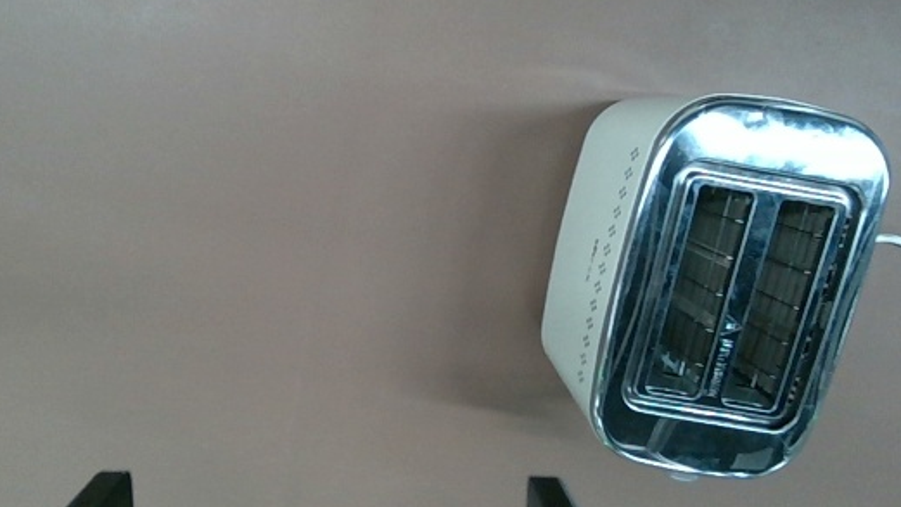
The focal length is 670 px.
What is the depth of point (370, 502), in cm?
65.5
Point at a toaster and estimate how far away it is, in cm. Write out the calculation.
Location: (723, 213)
Edges: (654, 464), (754, 98)
Size in pixels = √((754 − 654)² + (464 − 98)²) = 379 px
Actual size ≈ 24.4 cm
Distance = focal length × actual size / size in pixels = 670 × 24.4 / 379 = 43.1 cm
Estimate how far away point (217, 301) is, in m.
0.617
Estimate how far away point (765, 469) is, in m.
0.448
